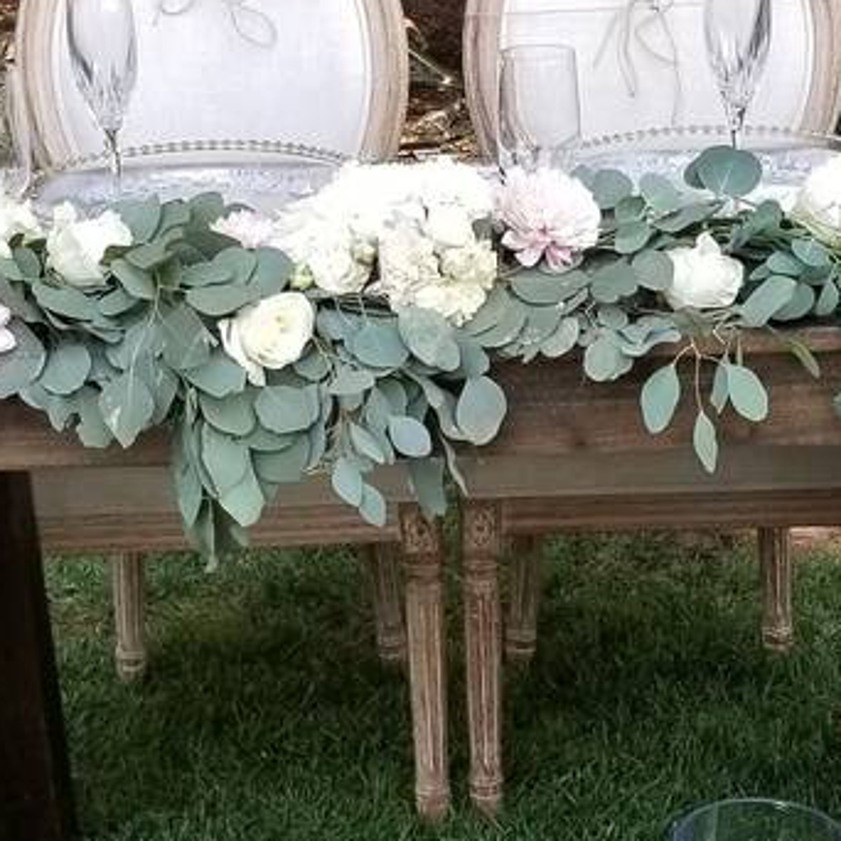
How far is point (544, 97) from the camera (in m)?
1.960
